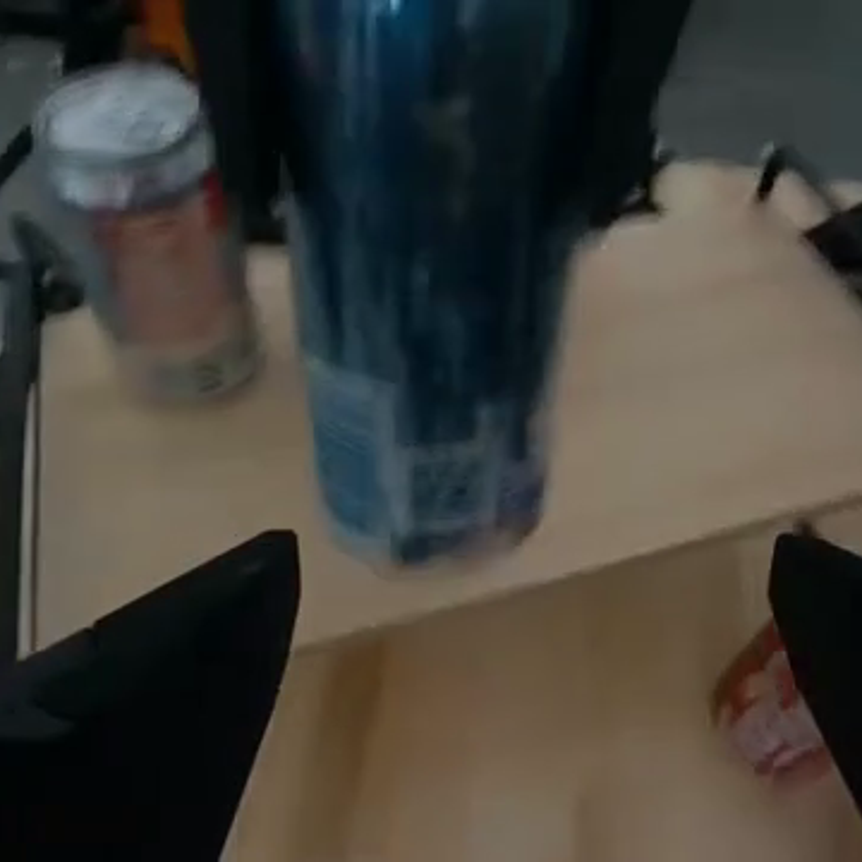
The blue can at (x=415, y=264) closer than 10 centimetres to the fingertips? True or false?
True
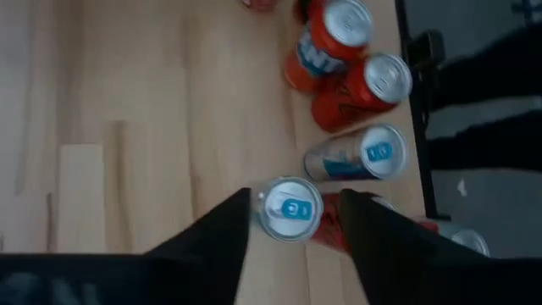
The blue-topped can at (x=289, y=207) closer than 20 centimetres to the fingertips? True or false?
True
